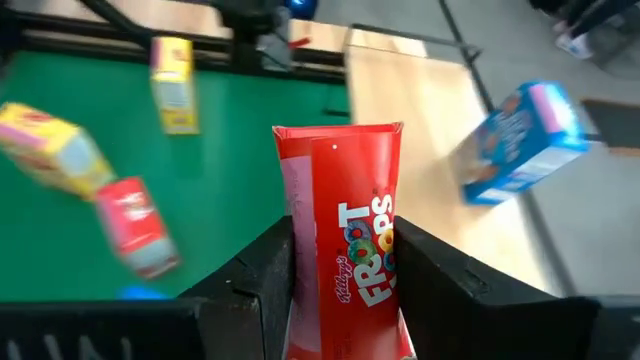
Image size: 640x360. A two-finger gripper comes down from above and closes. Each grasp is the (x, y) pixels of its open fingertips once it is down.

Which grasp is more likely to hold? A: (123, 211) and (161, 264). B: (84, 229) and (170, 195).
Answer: B

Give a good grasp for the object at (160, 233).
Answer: [[102, 240], [167, 210]]

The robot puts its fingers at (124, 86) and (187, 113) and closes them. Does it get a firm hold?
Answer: No

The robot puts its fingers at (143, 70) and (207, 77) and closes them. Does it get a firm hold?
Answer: Yes

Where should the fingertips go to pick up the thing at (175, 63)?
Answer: [[150, 72], [200, 76]]

